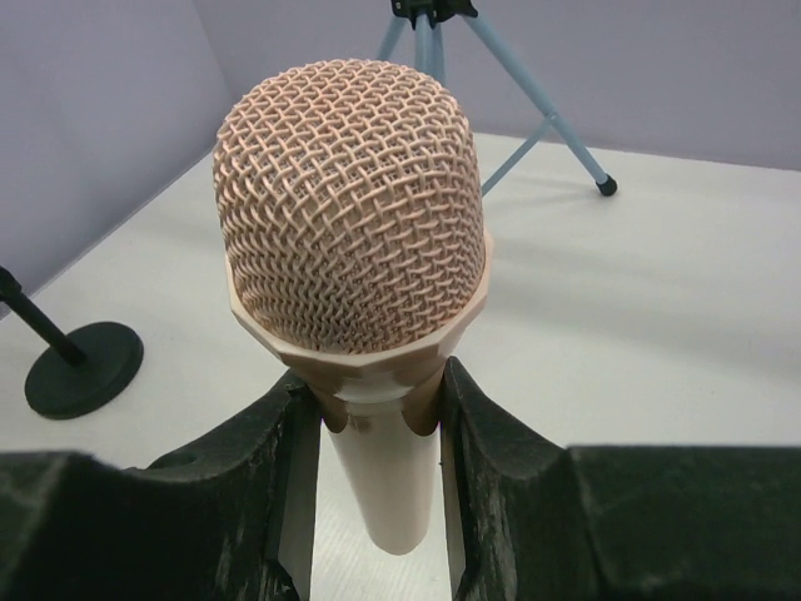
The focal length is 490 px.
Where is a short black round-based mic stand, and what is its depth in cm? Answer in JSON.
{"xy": [88, 366], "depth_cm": 49.1}
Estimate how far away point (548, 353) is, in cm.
44.3
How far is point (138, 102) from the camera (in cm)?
73.1
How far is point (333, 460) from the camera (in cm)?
40.5
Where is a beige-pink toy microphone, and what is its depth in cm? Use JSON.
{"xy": [357, 238], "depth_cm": 7.5}
